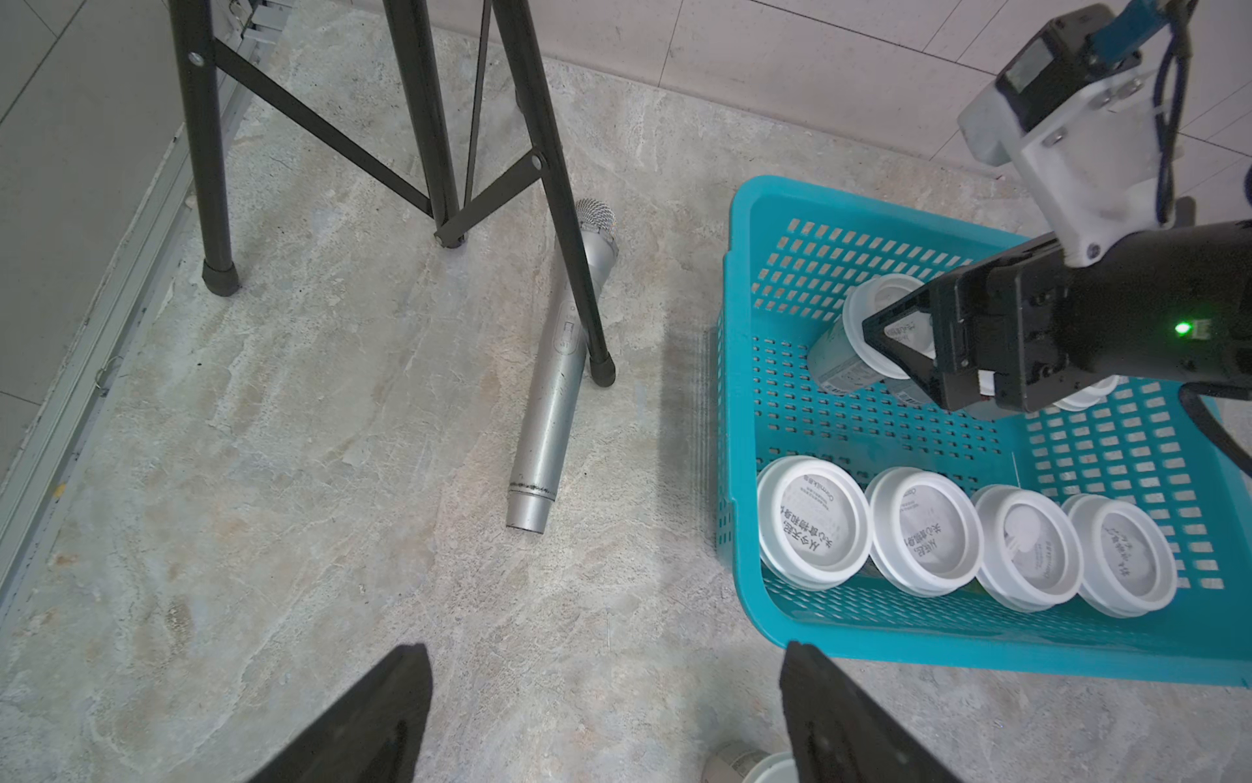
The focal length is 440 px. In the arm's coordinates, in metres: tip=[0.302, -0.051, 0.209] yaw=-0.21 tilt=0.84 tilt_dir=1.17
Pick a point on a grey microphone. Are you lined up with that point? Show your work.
Grey microphone: pixel (563, 344)
Spot straight below the gripper: (547, 604)
Error right in the picture ≈ 0.001 m
Error up in the picture ≈ 0.154 m
Picture right, in the arm's axes = (cos(yaw), sin(yaw)) = (cos(-0.21), sin(-0.21)) = (0.978, -0.208)
Picture up, in the arm's axes = (-sin(yaw), cos(yaw)) = (0.208, 0.978)
Move = error right × picture right + error up × picture up = 0.001 × (0.978, -0.208) + 0.154 × (0.208, 0.978) = (0.033, 0.150) m
New position = tip + move = (0.302, -0.051) + (0.033, 0.150) = (0.335, 0.099) m
Length of the move = √(0.033² + 0.150²) = 0.154 m
Lined up (within 0.02 m)? 0.154 ≥ 0.02, so no
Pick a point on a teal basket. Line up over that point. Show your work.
Teal basket: pixel (815, 240)
Spot straight below the gripper: (547, 604)
Error right in the picture ≈ 0.171 m
Error up in the picture ≈ 0.220 m
Picture right, in the arm's axes = (cos(yaw), sin(yaw)) = (cos(-0.21), sin(-0.21)) = (0.978, -0.208)
Picture up, in the arm's axes = (-sin(yaw), cos(yaw)) = (0.208, 0.978)
Move = error right × picture right + error up × picture up = 0.171 × (0.978, -0.208) + 0.220 × (0.208, 0.978) = (0.213, 0.180) m
New position = tip + move = (0.302, -0.051) + (0.213, 0.180) = (0.515, 0.129) m
Length of the move = √(0.213² + 0.180²) = 0.279 m
Lined up before the move (within 0.02 m)? 0.279 ≥ 0.02, so no
